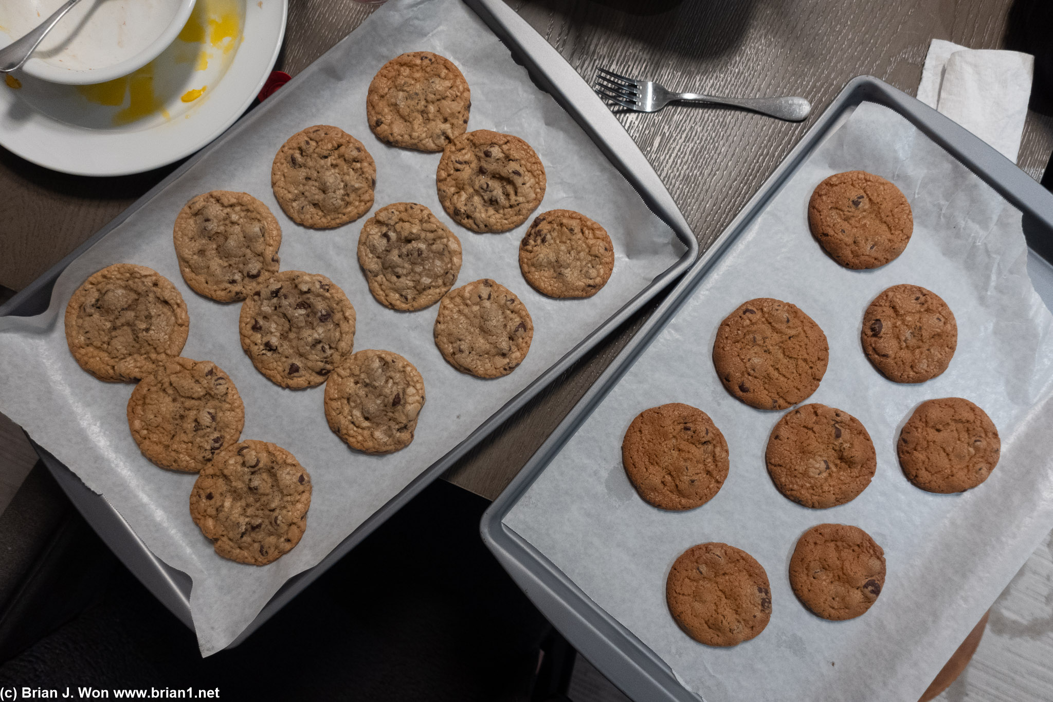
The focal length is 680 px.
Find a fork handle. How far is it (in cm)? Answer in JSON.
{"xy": [755, 104], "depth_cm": 56.9}
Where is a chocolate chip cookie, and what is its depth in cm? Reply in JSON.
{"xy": [125, 322], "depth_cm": 54.7}
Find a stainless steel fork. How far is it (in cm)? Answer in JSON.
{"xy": [663, 98], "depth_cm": 56.9}
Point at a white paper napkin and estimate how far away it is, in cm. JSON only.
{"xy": [979, 91], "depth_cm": 55.9}
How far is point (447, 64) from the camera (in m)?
0.556
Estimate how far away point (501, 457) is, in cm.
55.3
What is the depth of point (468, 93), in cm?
55.9
